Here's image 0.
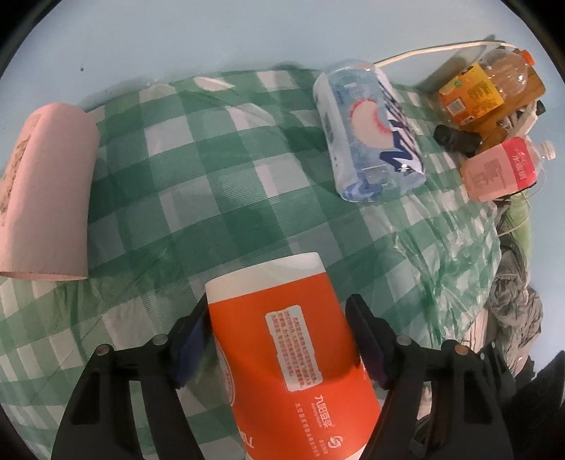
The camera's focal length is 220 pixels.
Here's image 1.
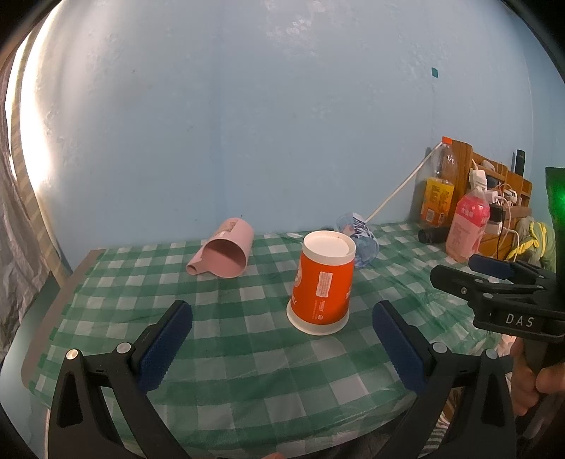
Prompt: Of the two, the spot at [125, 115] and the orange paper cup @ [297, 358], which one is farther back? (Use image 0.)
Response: spot at [125, 115]

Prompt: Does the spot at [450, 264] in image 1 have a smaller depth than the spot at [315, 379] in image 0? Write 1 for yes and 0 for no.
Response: 0

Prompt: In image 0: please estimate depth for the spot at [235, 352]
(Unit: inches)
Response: 3

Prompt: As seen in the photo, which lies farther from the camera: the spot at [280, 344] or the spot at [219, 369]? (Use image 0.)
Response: spot at [219, 369]

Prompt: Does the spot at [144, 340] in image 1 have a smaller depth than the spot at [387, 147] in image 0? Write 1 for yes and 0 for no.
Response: 1

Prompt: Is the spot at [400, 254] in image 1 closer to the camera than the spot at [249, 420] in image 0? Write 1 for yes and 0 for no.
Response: 0

